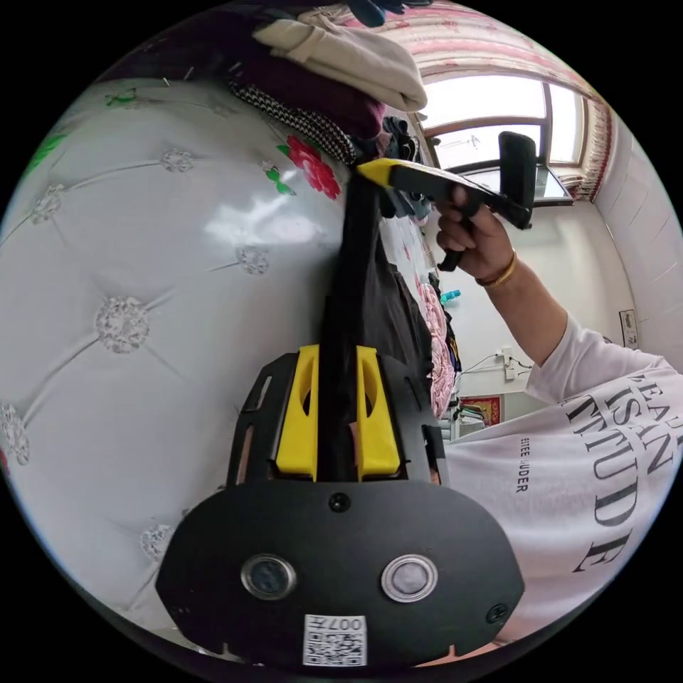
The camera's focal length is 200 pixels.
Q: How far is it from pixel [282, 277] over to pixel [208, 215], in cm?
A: 8.7 cm.
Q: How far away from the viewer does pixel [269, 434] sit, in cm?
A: 6.8 cm.
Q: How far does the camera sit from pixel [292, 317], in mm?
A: 180 mm.
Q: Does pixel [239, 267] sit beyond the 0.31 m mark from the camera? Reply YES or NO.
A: NO.
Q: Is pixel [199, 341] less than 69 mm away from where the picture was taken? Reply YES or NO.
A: NO.
